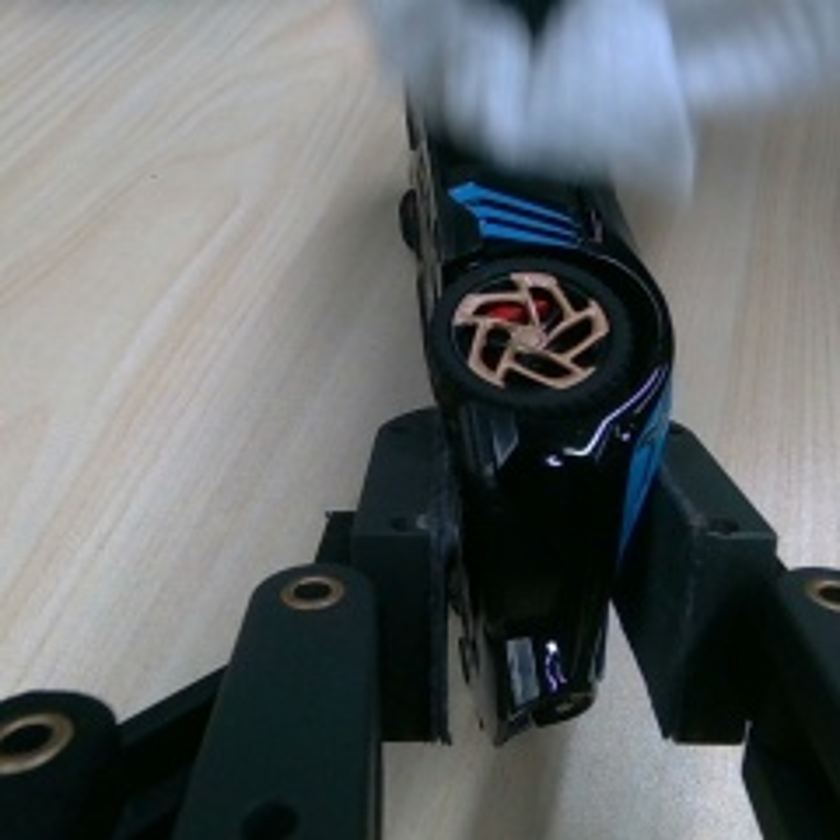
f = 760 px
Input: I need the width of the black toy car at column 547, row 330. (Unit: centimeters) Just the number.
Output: 2.1
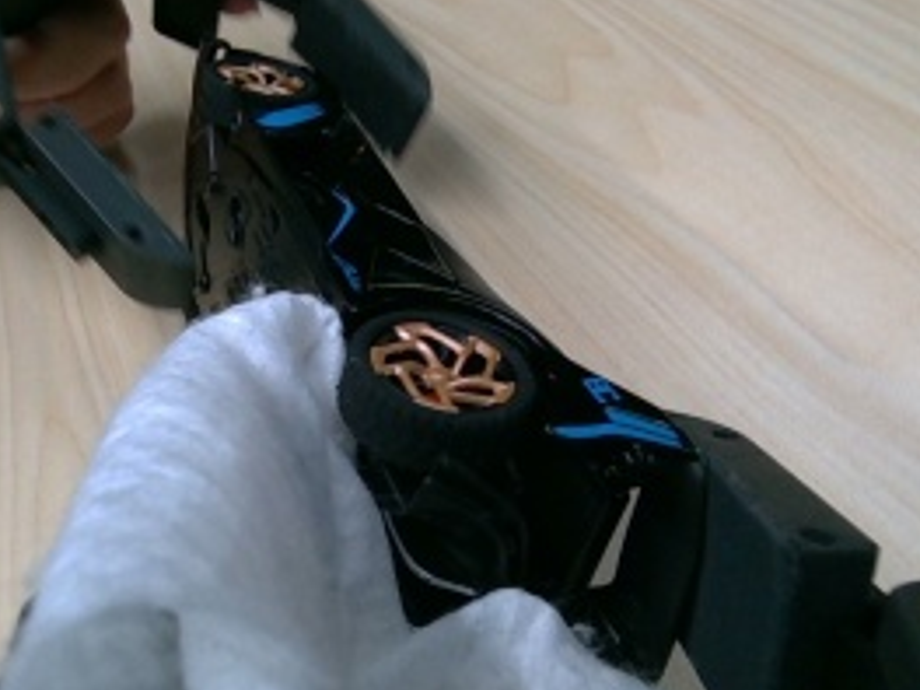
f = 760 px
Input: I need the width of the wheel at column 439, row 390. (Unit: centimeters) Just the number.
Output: 2.1
